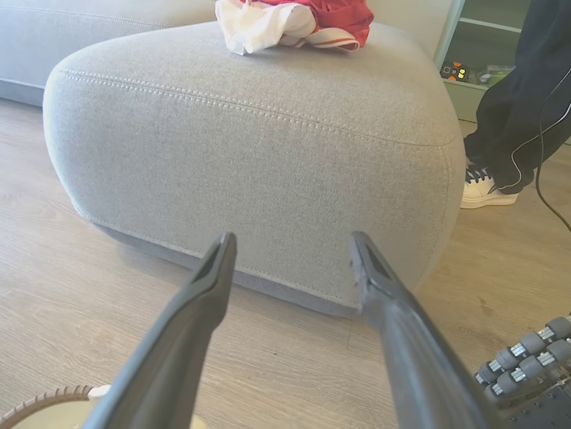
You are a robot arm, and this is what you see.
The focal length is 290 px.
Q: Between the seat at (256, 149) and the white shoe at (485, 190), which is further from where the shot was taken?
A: the white shoe
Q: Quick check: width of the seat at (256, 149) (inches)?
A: ~12.6 inches
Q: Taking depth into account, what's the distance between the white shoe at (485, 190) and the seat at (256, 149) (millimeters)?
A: ~789 millimeters
